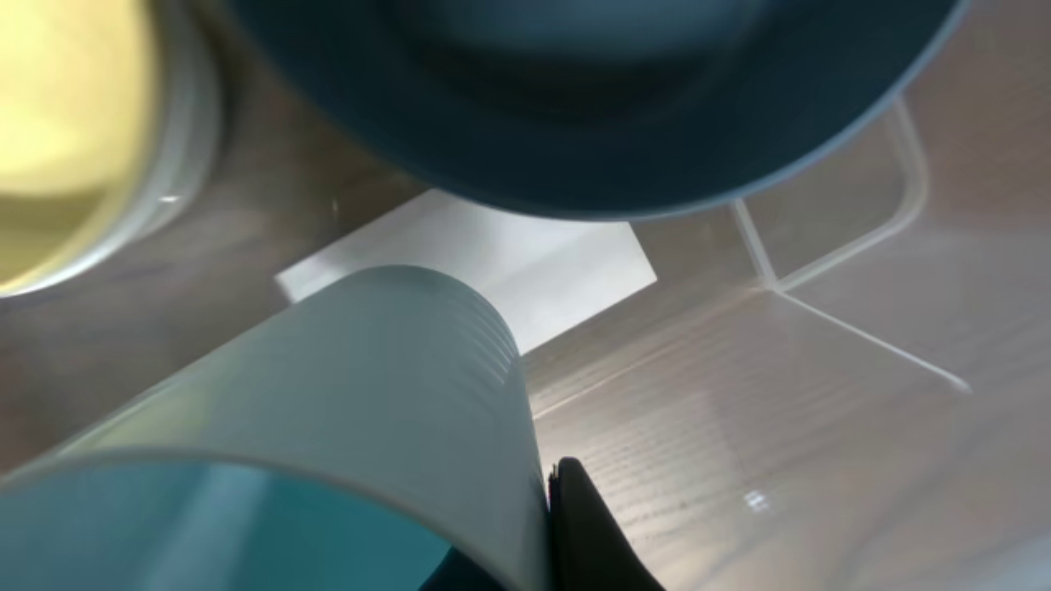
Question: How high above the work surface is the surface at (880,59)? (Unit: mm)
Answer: 93 mm

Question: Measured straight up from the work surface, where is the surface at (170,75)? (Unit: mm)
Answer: 63 mm

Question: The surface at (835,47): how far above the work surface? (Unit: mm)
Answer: 80 mm

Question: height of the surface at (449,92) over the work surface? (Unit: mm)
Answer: 40 mm

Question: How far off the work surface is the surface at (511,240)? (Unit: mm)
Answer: 0 mm

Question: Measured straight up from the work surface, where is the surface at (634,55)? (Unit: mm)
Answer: 33 mm

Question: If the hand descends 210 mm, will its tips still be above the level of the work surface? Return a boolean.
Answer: false

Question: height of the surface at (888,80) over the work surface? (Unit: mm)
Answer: 97 mm

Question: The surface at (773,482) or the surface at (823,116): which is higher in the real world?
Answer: the surface at (823,116)

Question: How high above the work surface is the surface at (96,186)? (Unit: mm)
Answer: 28 mm

